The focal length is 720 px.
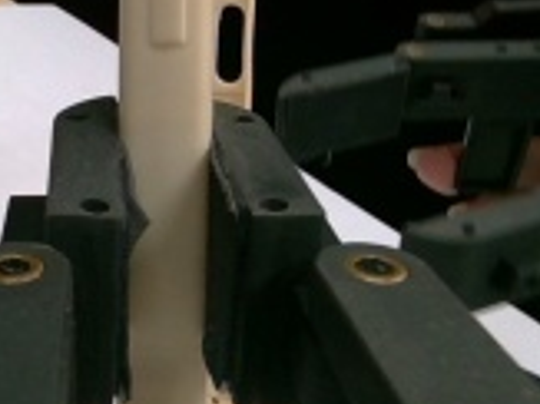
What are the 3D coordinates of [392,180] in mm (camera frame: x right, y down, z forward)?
(132, -26, 862)

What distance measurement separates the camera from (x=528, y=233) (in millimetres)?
159

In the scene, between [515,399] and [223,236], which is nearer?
[515,399]

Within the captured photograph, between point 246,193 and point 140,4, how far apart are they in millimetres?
29

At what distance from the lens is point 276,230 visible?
8.3cm

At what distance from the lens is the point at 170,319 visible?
9.9cm

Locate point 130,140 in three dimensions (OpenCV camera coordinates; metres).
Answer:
(-0.019, -0.008, 0.095)

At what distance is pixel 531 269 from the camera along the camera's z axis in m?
0.16

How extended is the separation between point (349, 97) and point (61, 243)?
139 mm

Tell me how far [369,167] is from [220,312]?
779 mm

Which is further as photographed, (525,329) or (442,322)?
(525,329)

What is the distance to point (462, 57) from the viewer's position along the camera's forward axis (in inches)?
8.21

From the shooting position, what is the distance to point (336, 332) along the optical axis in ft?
0.24

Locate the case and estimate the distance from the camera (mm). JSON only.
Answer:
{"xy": [170, 64], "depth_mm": 94}

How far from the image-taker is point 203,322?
100mm

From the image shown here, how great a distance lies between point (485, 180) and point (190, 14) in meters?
0.16

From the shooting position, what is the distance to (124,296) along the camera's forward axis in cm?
8.7
